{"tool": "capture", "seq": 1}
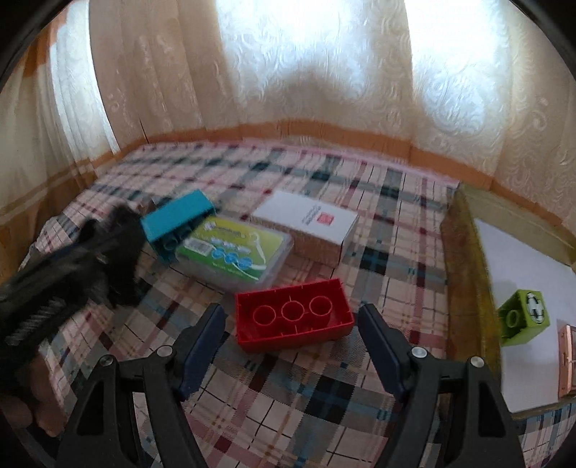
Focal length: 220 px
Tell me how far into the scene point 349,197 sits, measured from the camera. Around 22.4 centimetres
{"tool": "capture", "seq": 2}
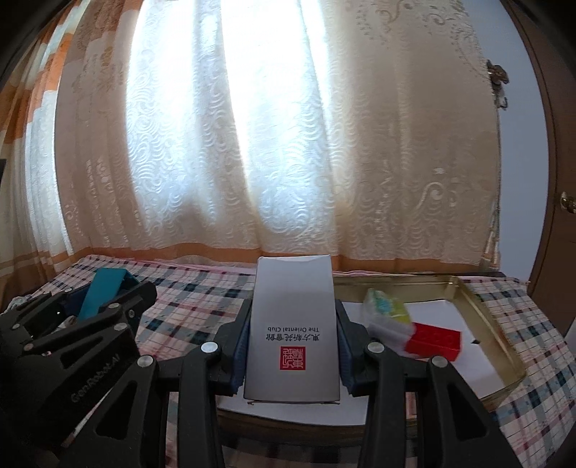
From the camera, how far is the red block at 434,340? Around 18.4 centimetres
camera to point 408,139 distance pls Around 27.6 centimetres
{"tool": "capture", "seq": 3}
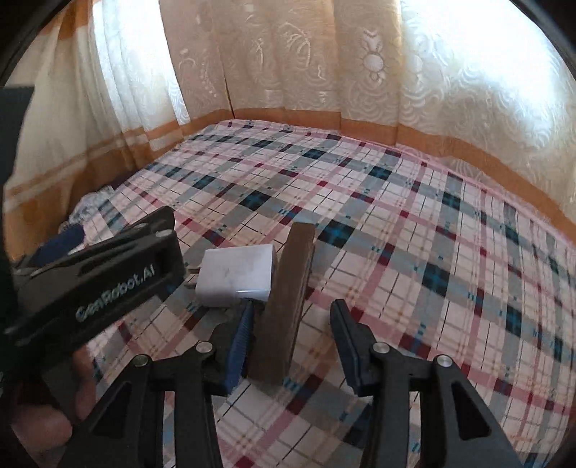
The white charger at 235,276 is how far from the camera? Around 12.5 centimetres
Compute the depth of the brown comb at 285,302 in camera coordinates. Around 11.1 centimetres
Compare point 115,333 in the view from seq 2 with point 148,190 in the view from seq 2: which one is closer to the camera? Point 115,333 in the view from seq 2
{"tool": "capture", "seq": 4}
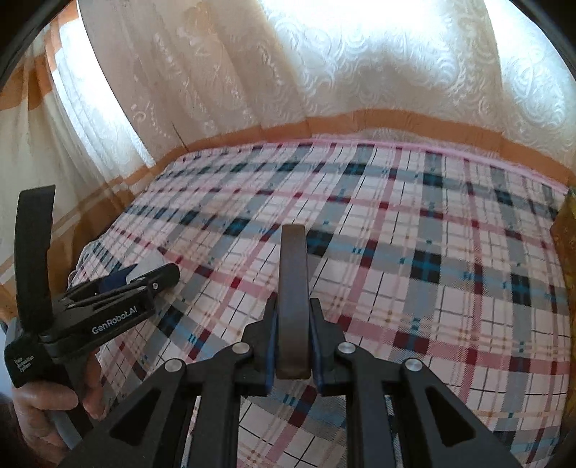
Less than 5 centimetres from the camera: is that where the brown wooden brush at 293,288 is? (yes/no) No
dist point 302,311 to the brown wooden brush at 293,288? Around 1.5 centimetres
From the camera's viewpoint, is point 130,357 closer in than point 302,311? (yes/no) No
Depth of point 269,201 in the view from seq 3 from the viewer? Around 19.9 centimetres
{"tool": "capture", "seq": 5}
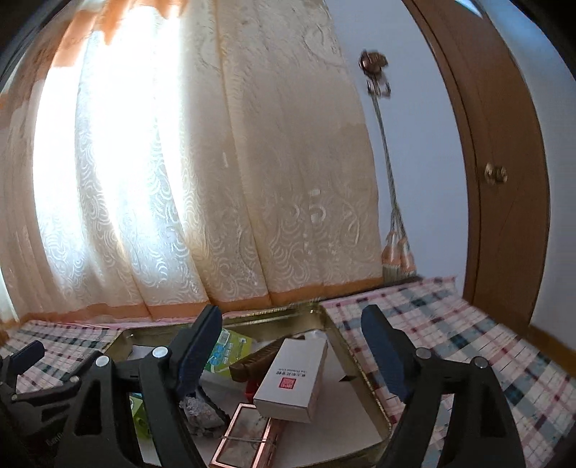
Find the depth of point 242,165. Around 30.1 centimetres
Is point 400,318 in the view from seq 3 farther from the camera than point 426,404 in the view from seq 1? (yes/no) Yes
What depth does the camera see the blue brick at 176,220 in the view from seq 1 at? Around 16.5 centimetres
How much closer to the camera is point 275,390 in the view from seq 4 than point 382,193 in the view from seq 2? 21.9 centimetres
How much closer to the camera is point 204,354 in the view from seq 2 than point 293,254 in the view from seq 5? 27.8 centimetres
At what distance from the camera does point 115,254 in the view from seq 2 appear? Around 48.7 centimetres
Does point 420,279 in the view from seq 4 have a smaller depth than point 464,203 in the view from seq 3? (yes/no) Yes
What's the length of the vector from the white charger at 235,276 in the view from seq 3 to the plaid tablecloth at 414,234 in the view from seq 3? Around 13.8 centimetres
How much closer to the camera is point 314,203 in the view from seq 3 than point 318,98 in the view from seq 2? 8.5 centimetres
